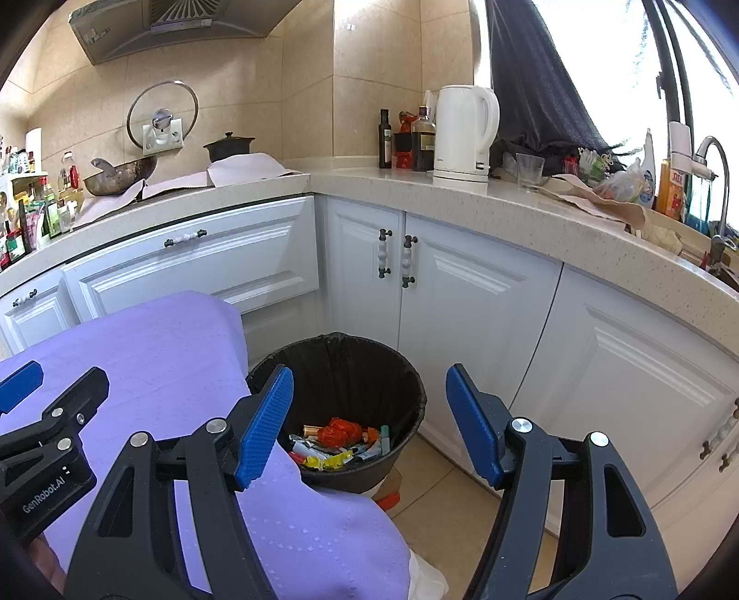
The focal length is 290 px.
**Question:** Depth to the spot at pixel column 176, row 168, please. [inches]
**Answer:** 36.8 in

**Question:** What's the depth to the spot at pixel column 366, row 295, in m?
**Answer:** 0.789 m

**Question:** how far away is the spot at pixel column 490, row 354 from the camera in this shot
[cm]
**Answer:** 50.6 cm

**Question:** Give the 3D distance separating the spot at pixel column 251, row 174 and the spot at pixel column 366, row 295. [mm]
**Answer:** 515 mm

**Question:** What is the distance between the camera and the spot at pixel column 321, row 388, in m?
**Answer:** 0.501 m

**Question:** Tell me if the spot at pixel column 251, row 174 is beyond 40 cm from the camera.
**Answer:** Yes

